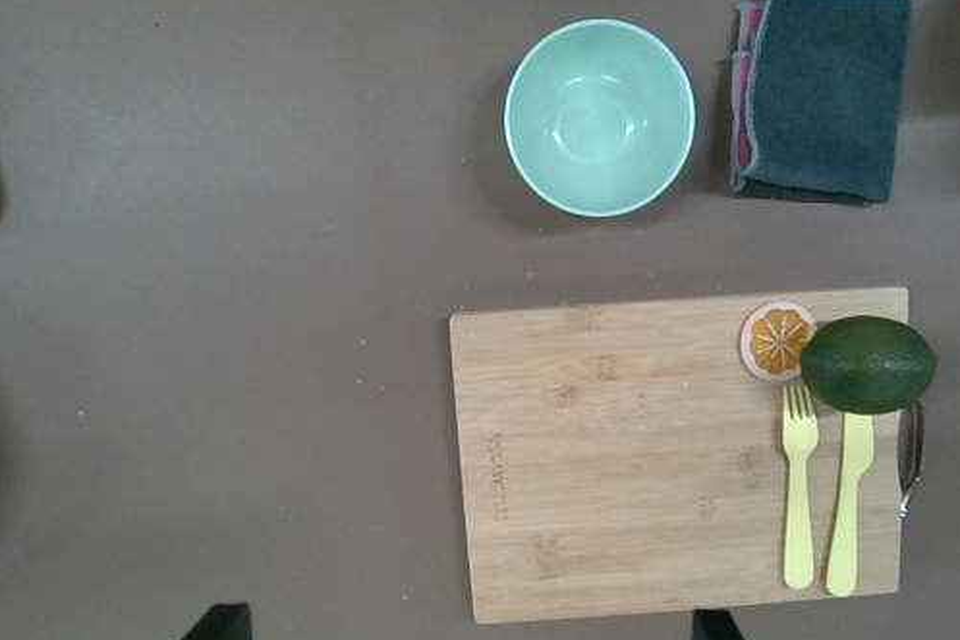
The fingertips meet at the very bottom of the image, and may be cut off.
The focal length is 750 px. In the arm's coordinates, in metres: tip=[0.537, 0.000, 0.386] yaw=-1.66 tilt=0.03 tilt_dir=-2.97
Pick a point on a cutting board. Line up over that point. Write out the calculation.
Cutting board: pixel (640, 470)
Going straight down, the gripper lands at: (503, 360)
Error right in the image ≈ 0.099 m
Error up in the image ≈ -0.086 m
Image right, in the arm's axes = (cos(yaw), sin(yaw)) = (cos(-1.66), sin(-1.66)) = (-0.089, -0.996)
Image up, in the arm's axes = (-sin(yaw), cos(yaw)) = (0.996, -0.089)
Move = error right × image right + error up × image up = 0.099 × (-0.089, -0.996) + (-0.086) × (0.996, -0.089) = (-0.094, -0.091) m
New position = tip + move = (0.537, 0.000) + (-0.094, -0.091) = (0.443, -0.091) m
Distance to move = √((-0.094)² + (-0.091)²) = 0.131 m
Lined up before the move (within 0.02 m)? 0.131 ≥ 0.02, so no
